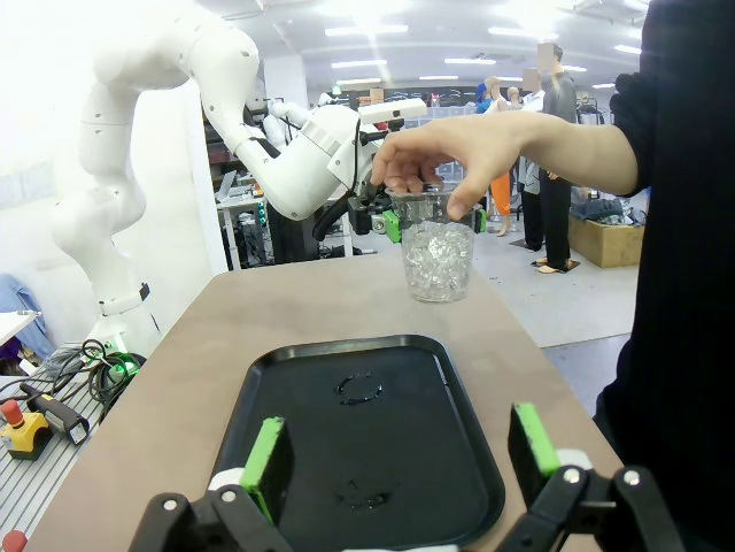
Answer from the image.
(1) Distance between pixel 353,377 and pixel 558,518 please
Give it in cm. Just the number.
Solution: 42.6
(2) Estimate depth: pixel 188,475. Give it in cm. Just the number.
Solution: 36.3
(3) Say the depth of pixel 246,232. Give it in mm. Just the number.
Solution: 3787
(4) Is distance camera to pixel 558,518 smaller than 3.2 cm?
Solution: no
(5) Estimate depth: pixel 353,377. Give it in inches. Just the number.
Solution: 19.5
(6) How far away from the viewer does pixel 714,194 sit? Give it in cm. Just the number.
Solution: 24.8
